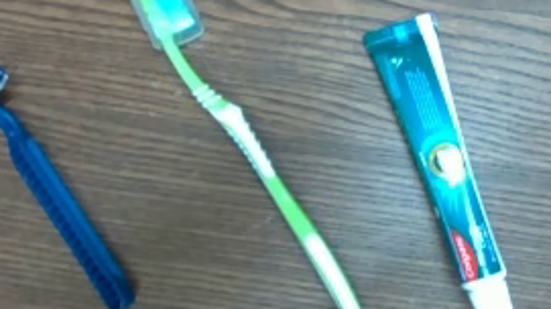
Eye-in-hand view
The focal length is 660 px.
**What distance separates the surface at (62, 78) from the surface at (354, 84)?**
Roughly 131 mm.

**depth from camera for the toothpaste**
It's about 286 mm away.

